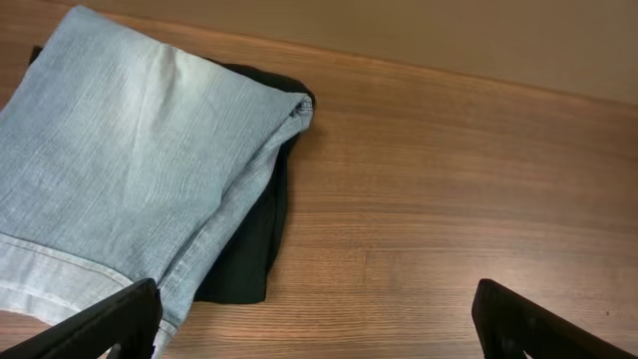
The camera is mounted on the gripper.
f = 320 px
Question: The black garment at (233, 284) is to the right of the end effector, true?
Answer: no

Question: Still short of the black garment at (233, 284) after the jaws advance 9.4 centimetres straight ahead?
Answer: yes

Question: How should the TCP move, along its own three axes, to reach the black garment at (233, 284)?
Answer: left by 8.1 centimetres; down by 15.0 centimetres; forward by 16.0 centimetres

